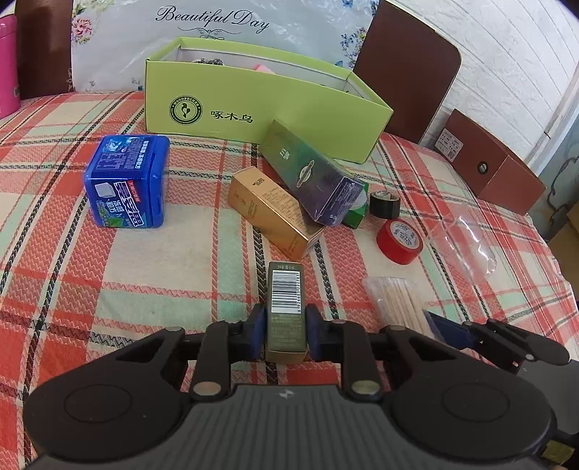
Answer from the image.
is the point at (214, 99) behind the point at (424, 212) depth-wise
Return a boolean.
false
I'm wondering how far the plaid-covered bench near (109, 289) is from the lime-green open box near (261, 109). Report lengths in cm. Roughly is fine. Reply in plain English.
Measured in 3D, the distance from the lime-green open box near (261, 109) to the plaid-covered bench near (109, 289) is 23 centimeters.
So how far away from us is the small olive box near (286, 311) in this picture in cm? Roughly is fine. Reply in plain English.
The small olive box near (286, 311) has a depth from the camera of 14 centimeters.
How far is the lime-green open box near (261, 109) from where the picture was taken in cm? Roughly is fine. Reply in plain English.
From the lens, the lime-green open box near (261, 109) is about 26 centimeters away.
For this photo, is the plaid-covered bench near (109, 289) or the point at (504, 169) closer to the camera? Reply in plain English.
Between the plaid-covered bench near (109, 289) and the point at (504, 169), the one that comes first in depth is the plaid-covered bench near (109, 289).
